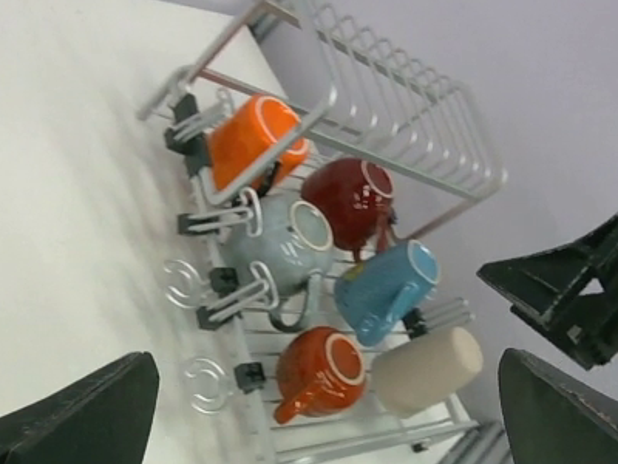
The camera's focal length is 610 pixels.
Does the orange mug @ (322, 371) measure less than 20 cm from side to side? yep
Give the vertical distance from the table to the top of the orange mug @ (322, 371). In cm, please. about 10.8 cm
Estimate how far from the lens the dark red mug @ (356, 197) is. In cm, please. about 70.3 cm
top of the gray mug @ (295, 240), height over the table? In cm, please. about 13.5 cm
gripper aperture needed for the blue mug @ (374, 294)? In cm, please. about 7.7 cm
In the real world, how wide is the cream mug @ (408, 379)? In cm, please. about 7.0 cm
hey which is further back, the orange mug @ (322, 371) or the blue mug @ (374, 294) the blue mug
